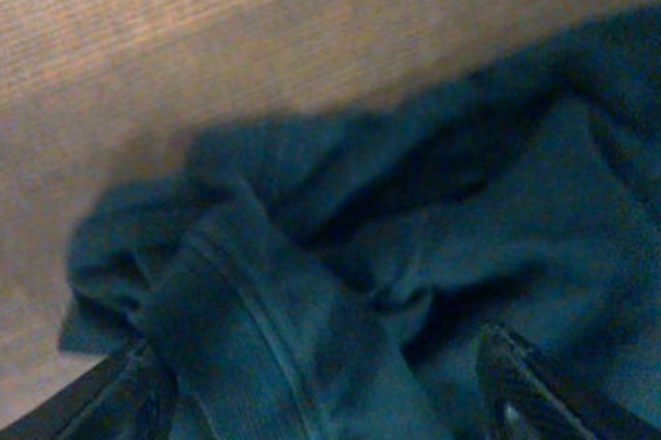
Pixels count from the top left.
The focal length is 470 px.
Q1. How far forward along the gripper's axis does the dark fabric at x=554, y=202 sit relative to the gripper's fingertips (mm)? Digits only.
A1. 47

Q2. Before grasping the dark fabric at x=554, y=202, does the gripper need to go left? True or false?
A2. false

